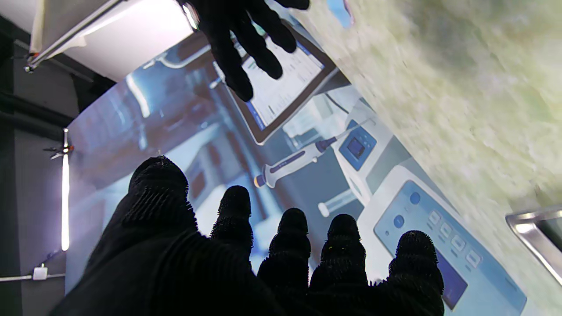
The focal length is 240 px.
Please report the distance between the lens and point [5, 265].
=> roughly 1.822m
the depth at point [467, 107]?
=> roughly 0.275m
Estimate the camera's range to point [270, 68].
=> roughly 0.254m
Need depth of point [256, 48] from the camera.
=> roughly 0.244m
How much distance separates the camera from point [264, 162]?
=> roughly 0.797m
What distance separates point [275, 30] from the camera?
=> roughly 0.253m
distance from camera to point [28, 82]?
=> roughly 2.497m
